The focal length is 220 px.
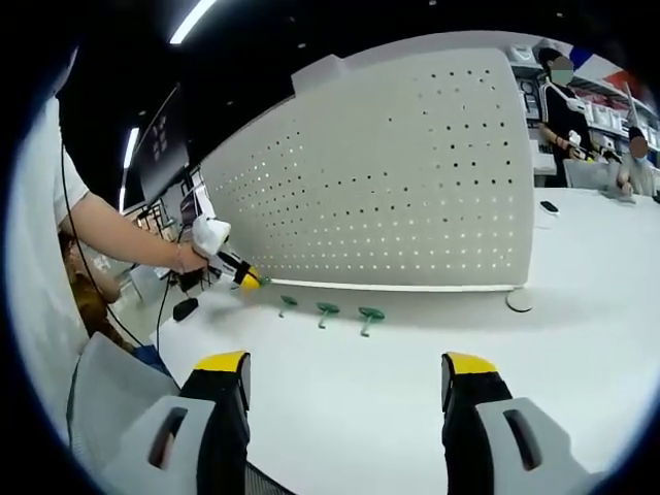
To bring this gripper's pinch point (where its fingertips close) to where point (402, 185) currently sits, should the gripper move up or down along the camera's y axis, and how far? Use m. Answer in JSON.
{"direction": "up", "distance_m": 0.154}

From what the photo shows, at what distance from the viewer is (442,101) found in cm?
21.2

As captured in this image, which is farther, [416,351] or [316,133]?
[316,133]

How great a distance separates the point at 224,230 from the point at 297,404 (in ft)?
1.125

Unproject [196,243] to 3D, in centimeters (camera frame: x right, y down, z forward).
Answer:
(-29.5, -2.0, 36.9)

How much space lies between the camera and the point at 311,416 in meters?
0.199

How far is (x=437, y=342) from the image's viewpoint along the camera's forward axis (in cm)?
25.2

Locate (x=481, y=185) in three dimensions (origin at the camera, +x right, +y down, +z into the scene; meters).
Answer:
(0.188, -0.093, 0.243)

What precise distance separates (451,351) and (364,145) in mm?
307

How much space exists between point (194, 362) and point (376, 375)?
34.5 cm

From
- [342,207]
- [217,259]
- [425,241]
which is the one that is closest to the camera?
[425,241]

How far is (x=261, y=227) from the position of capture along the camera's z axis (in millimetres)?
476

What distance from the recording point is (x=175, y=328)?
0.440 m

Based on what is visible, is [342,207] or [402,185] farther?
[342,207]

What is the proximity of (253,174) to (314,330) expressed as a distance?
0.334 metres

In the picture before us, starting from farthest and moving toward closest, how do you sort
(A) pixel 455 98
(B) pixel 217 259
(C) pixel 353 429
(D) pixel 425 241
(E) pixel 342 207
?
(B) pixel 217 259, (E) pixel 342 207, (D) pixel 425 241, (A) pixel 455 98, (C) pixel 353 429

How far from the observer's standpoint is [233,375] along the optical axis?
0.078 m

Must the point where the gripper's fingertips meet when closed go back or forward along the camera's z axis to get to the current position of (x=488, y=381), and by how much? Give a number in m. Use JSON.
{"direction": "back", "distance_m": 0.058}

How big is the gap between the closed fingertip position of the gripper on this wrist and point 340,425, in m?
0.142

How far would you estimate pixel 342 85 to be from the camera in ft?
0.834

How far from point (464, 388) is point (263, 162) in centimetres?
45.0

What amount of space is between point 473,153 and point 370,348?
0.986 ft

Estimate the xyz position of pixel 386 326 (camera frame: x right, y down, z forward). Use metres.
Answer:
(0.066, 0.110, 0.312)

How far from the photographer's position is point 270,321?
0.397 metres

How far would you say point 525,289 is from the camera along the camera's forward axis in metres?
0.266

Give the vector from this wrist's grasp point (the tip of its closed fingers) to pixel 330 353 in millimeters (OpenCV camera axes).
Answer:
(-29, 88, 163)

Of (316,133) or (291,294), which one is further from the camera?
(291,294)
